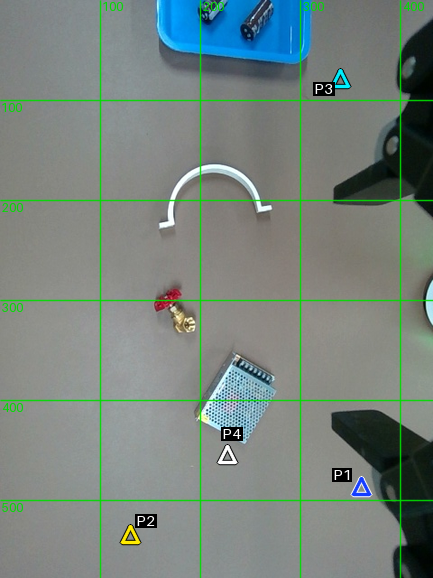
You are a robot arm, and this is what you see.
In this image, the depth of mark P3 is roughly 65.0 cm.
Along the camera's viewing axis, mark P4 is 64.6 cm out.
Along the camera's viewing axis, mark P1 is 69.9 cm out.
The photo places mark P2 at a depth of 62.0 cm.
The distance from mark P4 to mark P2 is 22.1 cm.
